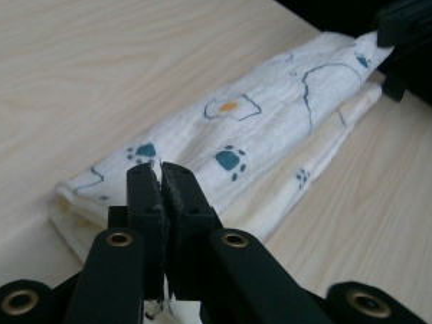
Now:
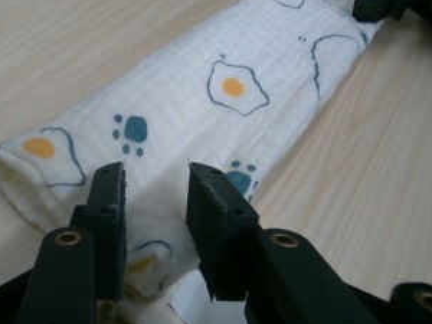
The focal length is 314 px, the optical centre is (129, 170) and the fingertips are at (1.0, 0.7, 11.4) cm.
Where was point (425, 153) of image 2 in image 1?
[426, 229]
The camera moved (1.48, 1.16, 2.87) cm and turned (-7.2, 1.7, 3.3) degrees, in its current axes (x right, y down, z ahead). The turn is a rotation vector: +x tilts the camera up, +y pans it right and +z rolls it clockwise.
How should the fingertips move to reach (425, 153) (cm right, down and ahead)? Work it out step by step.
In image 1: (426, 229)
Lens distortion: small
Without the rotation = (426, 229) rotated by (7.2, -1.7, -3.3) degrees = (407, 172)
Shift in y = 172 - 153 = 19 px
Pixels from centre = 172 - 170 = 2 px
Depth = (focal length * move down - pixels from centre * move ahead) / shift = (314 * 1.16 - 2 * 2.87) / 19 = (364.24 - 5.74) / 19 = 358.5 / 19 = 18.9 cm
Right of the camera: about 18.0 cm
Down from the camera: about -1.0 cm
From the fingertips = (right, down, depth) - fingertips = (18.0, -1.0, 18.9) - (1.0, 0.7, 11.4) = (17.0, -1.7, 7.5) cm
Is that point where the fingertips would close? no
